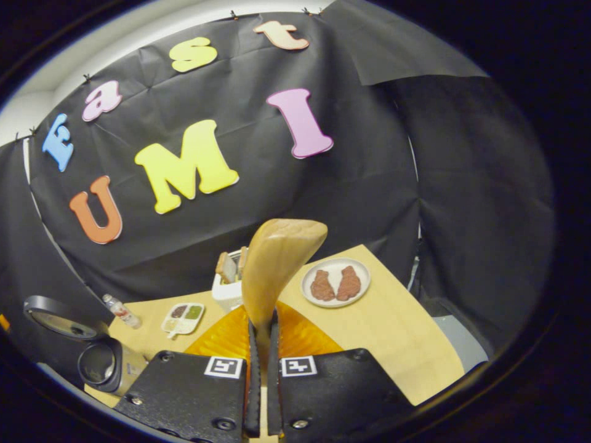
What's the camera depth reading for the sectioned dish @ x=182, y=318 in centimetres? 50.3 centimetres
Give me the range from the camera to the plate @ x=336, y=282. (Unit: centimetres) 53.2 centimetres
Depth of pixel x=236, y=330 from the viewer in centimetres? 9.5 centimetres
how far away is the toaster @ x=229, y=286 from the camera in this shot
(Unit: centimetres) 41.8 centimetres
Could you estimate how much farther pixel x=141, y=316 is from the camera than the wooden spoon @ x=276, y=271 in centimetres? 43.7 centimetres
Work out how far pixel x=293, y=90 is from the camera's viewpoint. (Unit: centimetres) 61.1 centimetres
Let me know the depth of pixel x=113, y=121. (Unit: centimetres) 45.5 centimetres
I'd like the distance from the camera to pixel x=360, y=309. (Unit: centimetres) 42.5 centimetres
